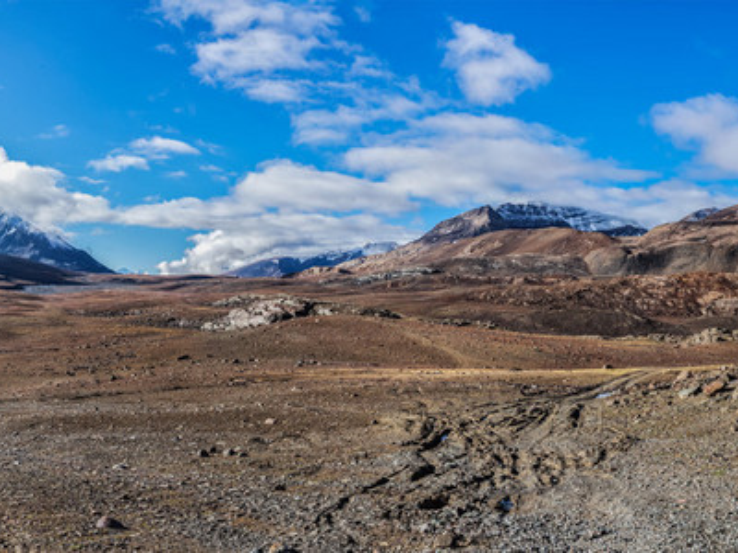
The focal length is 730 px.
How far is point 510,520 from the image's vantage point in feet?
48.7

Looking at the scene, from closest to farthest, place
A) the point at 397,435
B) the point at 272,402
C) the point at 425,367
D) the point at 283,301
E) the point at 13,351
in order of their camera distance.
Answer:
the point at 397,435 → the point at 272,402 → the point at 425,367 → the point at 13,351 → the point at 283,301

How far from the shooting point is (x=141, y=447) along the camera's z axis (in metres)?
22.6

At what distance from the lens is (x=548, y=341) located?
54.6m

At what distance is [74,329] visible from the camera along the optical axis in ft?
211

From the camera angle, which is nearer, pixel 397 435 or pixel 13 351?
pixel 397 435

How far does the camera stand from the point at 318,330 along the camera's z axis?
55236 mm

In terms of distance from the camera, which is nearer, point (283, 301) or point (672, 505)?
point (672, 505)

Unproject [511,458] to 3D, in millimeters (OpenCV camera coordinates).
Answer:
(3933, 5049, 20454)

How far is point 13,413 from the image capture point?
29326 mm

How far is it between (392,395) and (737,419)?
1493 cm

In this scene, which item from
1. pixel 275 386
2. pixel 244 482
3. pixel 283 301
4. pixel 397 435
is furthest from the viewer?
pixel 283 301

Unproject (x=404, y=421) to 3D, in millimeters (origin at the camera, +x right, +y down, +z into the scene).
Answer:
(1252, 5194, 26158)

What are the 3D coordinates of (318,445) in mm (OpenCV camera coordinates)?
(-1627, 5334, 22879)

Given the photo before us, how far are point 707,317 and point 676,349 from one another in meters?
30.4

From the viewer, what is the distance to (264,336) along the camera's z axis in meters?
53.7

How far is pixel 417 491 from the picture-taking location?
17.3 meters

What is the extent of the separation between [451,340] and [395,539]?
127 feet

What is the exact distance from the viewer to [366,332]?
5468cm

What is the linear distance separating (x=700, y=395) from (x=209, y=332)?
41.1 metres

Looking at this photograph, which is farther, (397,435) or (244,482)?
(397,435)

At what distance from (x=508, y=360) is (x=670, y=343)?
18.4 metres

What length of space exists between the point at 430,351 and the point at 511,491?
1304 inches
